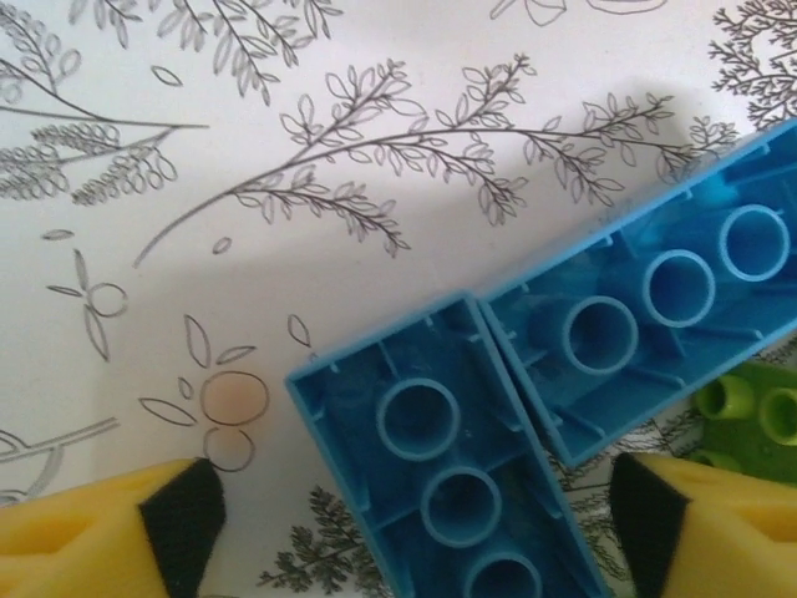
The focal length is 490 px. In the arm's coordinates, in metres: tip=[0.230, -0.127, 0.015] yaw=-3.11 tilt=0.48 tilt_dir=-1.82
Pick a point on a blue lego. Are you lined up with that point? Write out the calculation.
Blue lego: pixel (416, 417)
Spot straight below the gripper: (412, 477)
Gap right in the picture: about 0.000 m
Gap up in the picture: about 0.013 m
Picture right, in the arm's axes = (cos(yaw), sin(yaw)) = (cos(-3.11), sin(-3.11)) = (-1.000, -0.032)
Picture up, in the arm's axes = (-sin(yaw), cos(yaw)) = (0.032, -1.000)
Move = gap right * picture right + gap up * picture up = 0.000 * (-1.000, -0.032) + 0.013 * (0.032, -1.000) = (0.000, -0.013) m
New position = tip + move = (0.230, -0.127) + (0.000, -0.013) = (0.230, -0.140) m
Distance to move = sqrt(0.000^2 + (-0.013)^2) = 0.013 m
Lined up (within 0.02 m)? 0.013 < 0.02, so yes
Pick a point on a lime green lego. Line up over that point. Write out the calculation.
Lime green lego: pixel (749, 405)
Spot straight below the gripper: (412, 477)
Gap right in the picture: about 0.065 m
Gap up in the picture: about 0.013 m
Picture right, in the arm's axes = (cos(yaw), sin(yaw)) = (cos(-3.11), sin(-3.11)) = (-1.000, -0.032)
Picture up, in the arm's axes = (-sin(yaw), cos(yaw)) = (0.032, -1.000)
Move = gap right * picture right + gap up * picture up = 0.065 * (-1.000, -0.032) + 0.013 * (0.032, -1.000) = (-0.065, -0.015) m
New position = tip + move = (0.230, -0.127) + (-0.065, -0.015) = (0.165, -0.142) m
Distance to move = sqrt((-0.065)^2 + (-0.015)^2) = 0.067 m
Lined up already (within 0.02 m)? 0.067 >= 0.02, so no
